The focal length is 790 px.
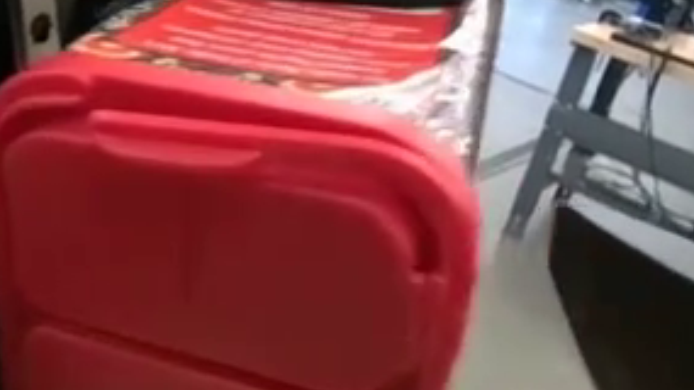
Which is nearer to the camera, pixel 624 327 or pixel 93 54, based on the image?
pixel 93 54

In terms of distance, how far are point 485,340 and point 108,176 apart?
8.217ft

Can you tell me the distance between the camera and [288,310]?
7.3cm

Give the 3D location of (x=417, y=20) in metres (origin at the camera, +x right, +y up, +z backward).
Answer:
(0.009, 0.022, -0.100)

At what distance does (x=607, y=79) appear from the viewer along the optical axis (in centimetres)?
204.2

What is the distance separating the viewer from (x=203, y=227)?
7.1cm

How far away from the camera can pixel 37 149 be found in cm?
7.1

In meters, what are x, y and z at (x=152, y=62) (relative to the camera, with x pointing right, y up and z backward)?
(-0.019, 0.013, -0.075)

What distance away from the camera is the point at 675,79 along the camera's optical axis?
1852mm

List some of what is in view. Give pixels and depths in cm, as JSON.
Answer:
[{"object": "red-lidded container", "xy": [305, 23], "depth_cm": 9.4}, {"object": "red lid", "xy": [225, 318], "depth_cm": 7.5}]

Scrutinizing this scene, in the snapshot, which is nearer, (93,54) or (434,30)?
(93,54)

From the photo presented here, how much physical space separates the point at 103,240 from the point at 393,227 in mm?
27

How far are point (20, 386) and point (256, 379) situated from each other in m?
0.028

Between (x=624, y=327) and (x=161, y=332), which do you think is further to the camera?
(x=624, y=327)

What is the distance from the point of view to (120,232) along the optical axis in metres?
0.073

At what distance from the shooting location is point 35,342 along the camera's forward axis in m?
0.081

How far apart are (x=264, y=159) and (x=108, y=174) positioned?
1.5 centimetres

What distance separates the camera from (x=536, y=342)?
256.7cm
